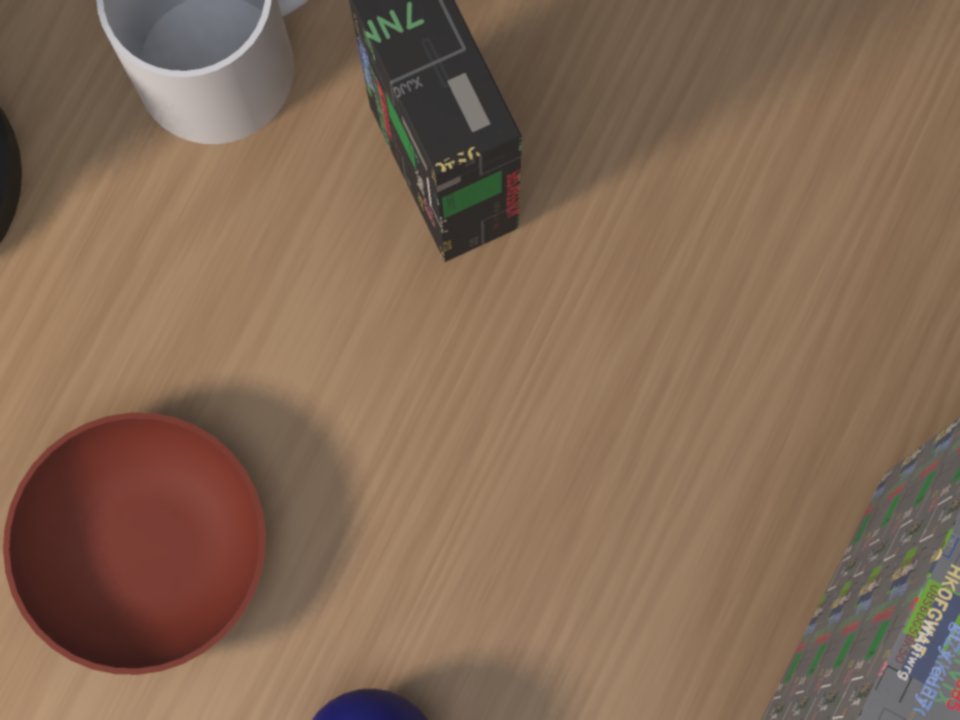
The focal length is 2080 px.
### Which is further into the scene, the box at x=441, y=119 or the point at x=670, y=61?
point at x=670, y=61

### Under 70 centimetres from the camera, the bowl at x=134, y=543?
No

### Report the depth value at the point at x=723, y=698. Give it in centimeters. Digits only.
101.5

